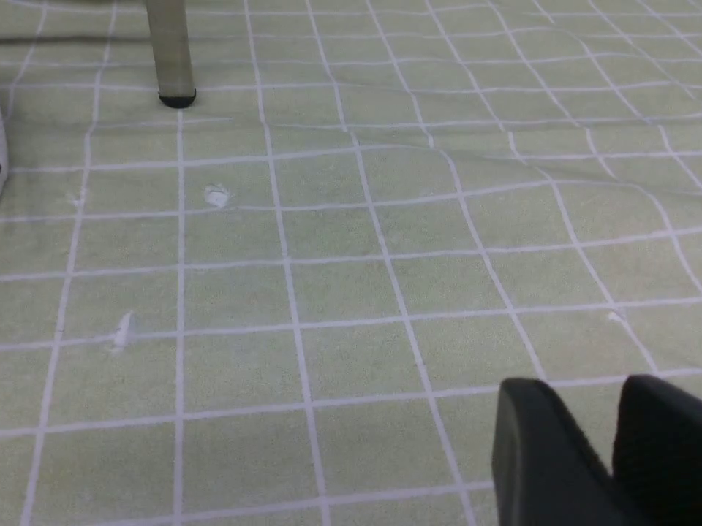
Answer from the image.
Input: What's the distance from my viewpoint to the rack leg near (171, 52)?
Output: 15.2 inches.
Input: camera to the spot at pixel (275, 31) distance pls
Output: 19.9 inches.
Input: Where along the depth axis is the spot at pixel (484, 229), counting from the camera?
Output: 13.0 inches.
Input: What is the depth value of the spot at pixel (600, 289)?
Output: 12.0 inches.
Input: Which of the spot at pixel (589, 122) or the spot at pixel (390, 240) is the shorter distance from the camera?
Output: The spot at pixel (390, 240).
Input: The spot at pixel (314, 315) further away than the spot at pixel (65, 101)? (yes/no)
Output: No.
